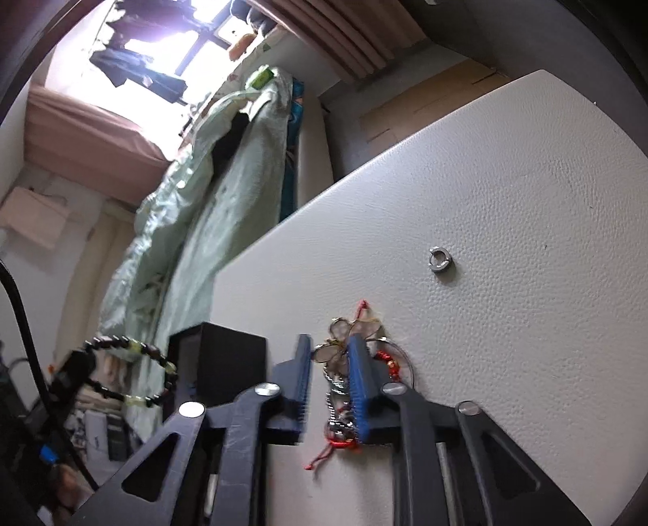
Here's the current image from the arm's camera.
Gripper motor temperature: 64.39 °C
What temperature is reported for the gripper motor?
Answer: The gripper motor temperature is 64.39 °C.
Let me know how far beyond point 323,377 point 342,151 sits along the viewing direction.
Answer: 88.0 centimetres
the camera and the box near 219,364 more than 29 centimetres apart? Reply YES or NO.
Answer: NO
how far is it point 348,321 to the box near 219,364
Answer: 9.8 centimetres
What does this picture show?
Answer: A black and blue gripper is positioned around a beaded trinket with flower-like petals and red cord on a white surface, with a small silver ring nearby.
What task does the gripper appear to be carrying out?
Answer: Picking up or placing jewelry
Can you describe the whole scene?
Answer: A gripper with blue fingertips reaches over a white textured tabletop, where a small silver ring and a decorative trinket with red cord lie. A beaded bracelet hangs near a black box-like object at the left. Behind the table are a bed with pale green bedding, pinkish-brown curtains, and clothes hanging by a bright window.
